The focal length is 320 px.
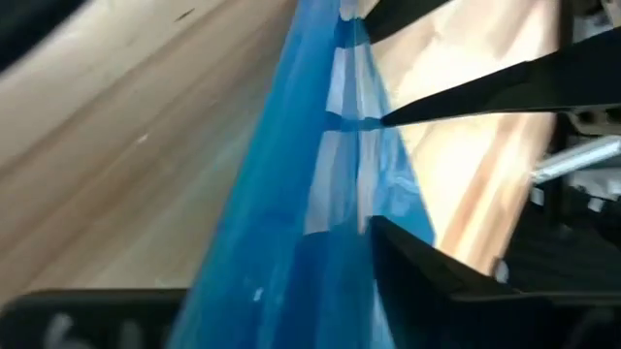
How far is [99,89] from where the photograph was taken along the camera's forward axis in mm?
79

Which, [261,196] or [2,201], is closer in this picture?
[2,201]

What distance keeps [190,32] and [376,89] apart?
0.080 metres

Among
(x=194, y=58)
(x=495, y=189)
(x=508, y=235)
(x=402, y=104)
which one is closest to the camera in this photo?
(x=194, y=58)

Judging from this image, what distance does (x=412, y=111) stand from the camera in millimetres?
124

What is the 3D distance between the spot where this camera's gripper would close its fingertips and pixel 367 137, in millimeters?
47

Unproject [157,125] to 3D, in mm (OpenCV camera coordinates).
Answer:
(-45, -15, 90)

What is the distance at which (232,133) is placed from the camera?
0.107 meters

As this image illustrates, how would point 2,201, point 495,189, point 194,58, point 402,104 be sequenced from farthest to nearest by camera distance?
point 495,189 → point 402,104 → point 194,58 → point 2,201

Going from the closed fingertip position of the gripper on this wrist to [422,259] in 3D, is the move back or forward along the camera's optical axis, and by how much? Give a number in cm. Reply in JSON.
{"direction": "back", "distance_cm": 3.7}

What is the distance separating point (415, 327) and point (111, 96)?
0.309ft

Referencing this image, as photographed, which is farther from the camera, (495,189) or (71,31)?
(495,189)

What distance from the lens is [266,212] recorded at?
0.107 metres

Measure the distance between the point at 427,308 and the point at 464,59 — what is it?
0.219m

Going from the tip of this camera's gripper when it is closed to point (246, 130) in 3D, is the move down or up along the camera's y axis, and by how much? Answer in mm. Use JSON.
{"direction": "up", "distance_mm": 36}

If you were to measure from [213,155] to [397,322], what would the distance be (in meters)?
0.074

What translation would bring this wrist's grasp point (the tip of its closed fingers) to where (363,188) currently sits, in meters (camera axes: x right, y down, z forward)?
(0.012, -0.014, 0.026)

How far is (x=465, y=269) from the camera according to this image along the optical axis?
0.068m

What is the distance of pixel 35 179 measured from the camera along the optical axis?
7.3cm

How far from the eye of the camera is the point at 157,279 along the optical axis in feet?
0.318

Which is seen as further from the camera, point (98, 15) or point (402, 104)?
point (402, 104)

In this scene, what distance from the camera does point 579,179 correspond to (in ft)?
1.907

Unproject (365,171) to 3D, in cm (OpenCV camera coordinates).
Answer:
(2.3, -0.3, 13.7)

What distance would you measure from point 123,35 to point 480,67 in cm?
26.1

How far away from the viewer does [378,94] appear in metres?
0.142

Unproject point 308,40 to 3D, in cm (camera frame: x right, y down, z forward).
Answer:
(-0.2, -4.9, 11.2)

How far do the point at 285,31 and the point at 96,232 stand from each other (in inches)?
3.53
